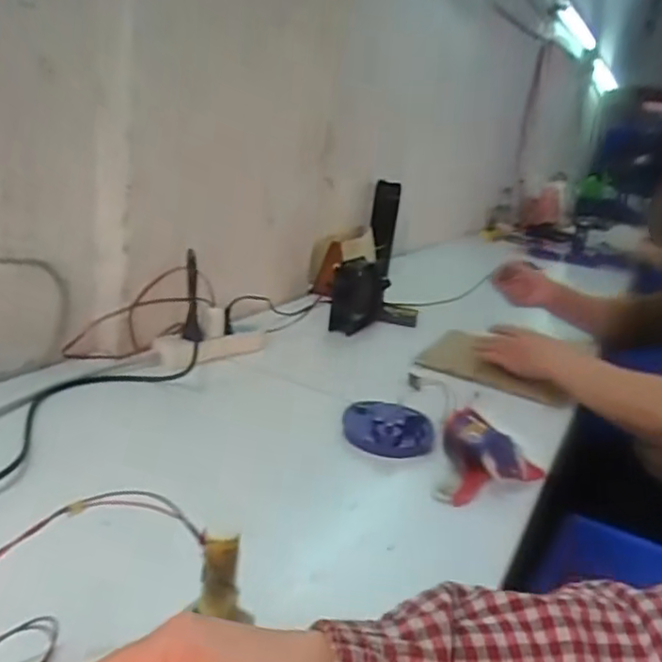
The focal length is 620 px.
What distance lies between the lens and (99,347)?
82.9 cm

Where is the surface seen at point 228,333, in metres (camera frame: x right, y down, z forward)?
(-0.145, 0.003, 0.887)

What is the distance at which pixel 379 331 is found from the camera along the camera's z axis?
1.075 metres

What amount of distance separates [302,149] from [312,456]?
590mm

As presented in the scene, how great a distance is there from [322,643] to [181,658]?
0.057m

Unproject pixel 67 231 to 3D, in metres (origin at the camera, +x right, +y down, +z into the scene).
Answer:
(-0.321, -0.121, 0.761)

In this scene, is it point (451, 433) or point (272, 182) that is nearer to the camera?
point (451, 433)

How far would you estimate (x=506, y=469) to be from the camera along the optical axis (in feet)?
2.106

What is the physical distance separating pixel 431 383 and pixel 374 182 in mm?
702

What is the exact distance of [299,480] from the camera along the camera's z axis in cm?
64.5

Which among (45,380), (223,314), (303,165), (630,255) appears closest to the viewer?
(45,380)

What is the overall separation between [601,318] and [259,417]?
2.636 ft

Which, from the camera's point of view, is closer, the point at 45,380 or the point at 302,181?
the point at 45,380

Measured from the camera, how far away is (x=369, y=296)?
1084 mm

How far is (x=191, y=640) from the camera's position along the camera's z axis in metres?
0.253

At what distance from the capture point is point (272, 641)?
0.262 meters

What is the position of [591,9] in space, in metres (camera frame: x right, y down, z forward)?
(0.968, -1.195, 2.324)

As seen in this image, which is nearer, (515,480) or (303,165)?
(515,480)

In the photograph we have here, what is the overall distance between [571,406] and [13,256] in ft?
2.433

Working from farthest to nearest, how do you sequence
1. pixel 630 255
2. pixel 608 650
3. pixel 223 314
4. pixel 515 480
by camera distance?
pixel 630 255, pixel 223 314, pixel 515 480, pixel 608 650

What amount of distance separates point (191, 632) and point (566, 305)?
3.463 feet

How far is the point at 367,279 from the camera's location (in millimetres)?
1049

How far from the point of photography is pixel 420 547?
63.8 centimetres
